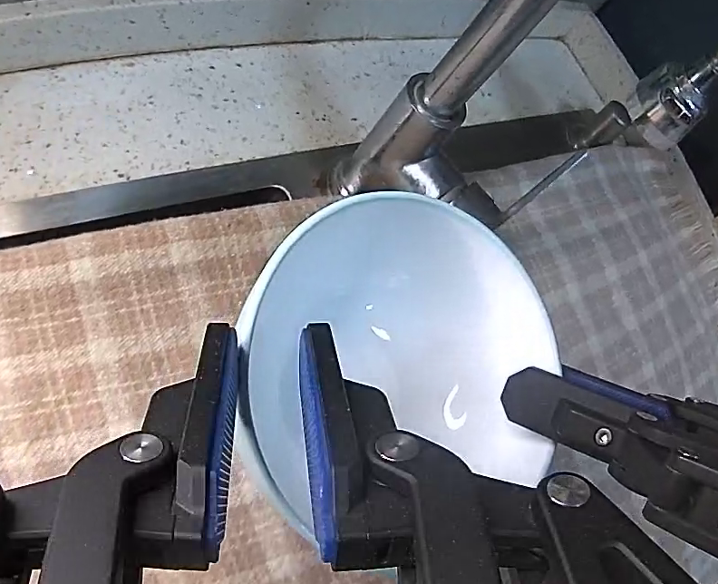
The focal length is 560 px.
Work out how far the point at (683,377) is from the camera's viewpoint. (in mm) Answer in a sentence. The distance from the camera to the point at (683,377) comes out to 397 millimetres.
Work out how far the point at (262,318) is from the camera's viewpoint. (in mm) Answer in a sentence. The distance from the camera to the point at (262,318) comes out to 146 millimetres.
Work out how far the point at (189,328) is from the camera's viewpoint. (in mm) Answer in a sentence. The distance from the camera to the point at (189,328) comes out to 252 millimetres.
Work out how far the point at (602,429) is from the camera's viewpoint. (in mm) Answer in a sentence. The distance from the camera to the point at (602,429) comes out to 150 millimetres.
Work out how far the point at (508,197) is from the camera's viewpoint. (in mm) Answer in a sentence. The distance from the camera to the point at (508,197) comes out to 369 millimetres.
Work out how far the point at (677,127) is from the camera's viewpoint. (in mm) Answer in a sentence. The distance from the camera to the point at (677,127) comes out to 323 millimetres.
Tell me if the point at (186,90) is nearer to the camera than 490 millimetres. (Y/N) Y.
